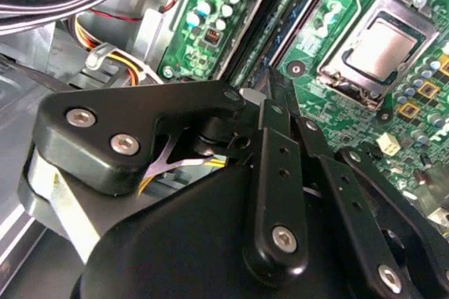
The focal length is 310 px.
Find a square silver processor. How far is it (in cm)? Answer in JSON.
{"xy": [378, 48], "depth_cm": 19.1}
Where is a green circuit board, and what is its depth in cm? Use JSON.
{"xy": [201, 43], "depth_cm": 19.9}
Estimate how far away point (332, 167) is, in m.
0.10
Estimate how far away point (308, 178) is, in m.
0.11
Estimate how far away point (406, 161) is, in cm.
24.4
